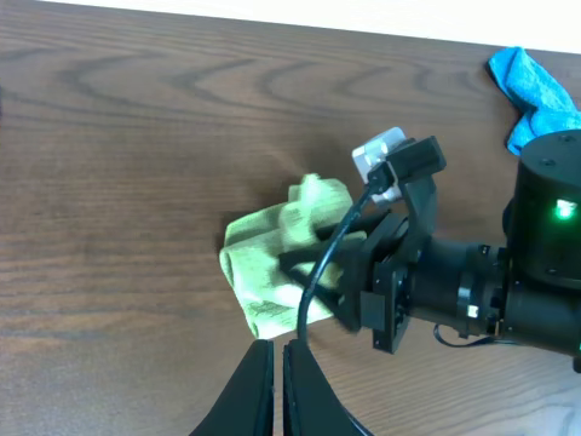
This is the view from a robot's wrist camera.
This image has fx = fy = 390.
How much distance separates the camera from the fabric seen at (263, 269) in cm? Just the number.
=> 32.1
What's the depth to pixel (327, 290) in cm? Just the number.
=> 28.9
Now determine: pixel (299, 120) or pixel (328, 26), which is farther from the camera?
=> pixel (328, 26)
Please tell me whether pixel (64, 73) or pixel (424, 201) is farther from the camera.
=> pixel (64, 73)
I want to know how far pixel (485, 229) is from the camera. Measure in cm. Just the number.
=> 49.9
